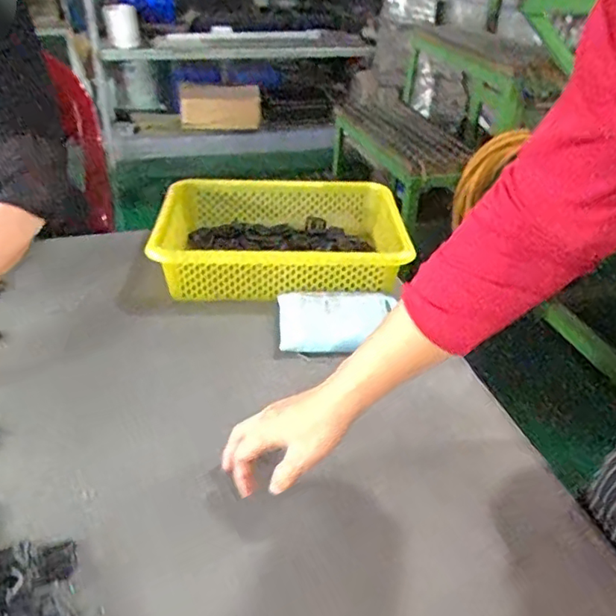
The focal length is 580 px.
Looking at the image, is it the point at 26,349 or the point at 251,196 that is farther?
the point at 251,196

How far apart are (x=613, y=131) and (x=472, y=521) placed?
378 mm

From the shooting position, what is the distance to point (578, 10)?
2.163m

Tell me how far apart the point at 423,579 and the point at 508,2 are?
83.20 inches

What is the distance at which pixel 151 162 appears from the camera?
2.668 metres

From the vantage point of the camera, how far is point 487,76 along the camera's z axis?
87.81 inches

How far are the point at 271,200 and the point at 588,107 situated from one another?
0.704 metres

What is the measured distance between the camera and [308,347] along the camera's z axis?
2.341 feet

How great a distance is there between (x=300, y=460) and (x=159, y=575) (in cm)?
14.9

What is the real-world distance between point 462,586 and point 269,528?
0.564ft

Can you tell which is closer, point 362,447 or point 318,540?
point 318,540

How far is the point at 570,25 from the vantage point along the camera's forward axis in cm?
222.8

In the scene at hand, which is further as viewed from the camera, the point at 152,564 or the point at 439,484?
the point at 439,484

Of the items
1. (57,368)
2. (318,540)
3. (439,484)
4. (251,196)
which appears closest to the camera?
(318,540)

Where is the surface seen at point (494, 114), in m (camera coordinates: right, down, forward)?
(0.718, -0.747, 2.240)

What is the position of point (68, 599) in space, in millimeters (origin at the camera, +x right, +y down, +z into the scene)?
(-187, 227, 452)

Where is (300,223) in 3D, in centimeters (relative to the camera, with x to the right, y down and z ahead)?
(-1.3, -14.2, 97.3)

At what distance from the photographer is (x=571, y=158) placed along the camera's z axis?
33.2 cm

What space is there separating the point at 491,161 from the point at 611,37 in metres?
1.403

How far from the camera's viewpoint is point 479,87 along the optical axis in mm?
2263

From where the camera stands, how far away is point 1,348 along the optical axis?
0.717 meters

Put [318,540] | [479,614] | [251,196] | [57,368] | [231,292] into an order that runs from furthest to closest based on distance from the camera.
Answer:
[251,196]
[231,292]
[57,368]
[318,540]
[479,614]

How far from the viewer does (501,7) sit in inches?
80.45
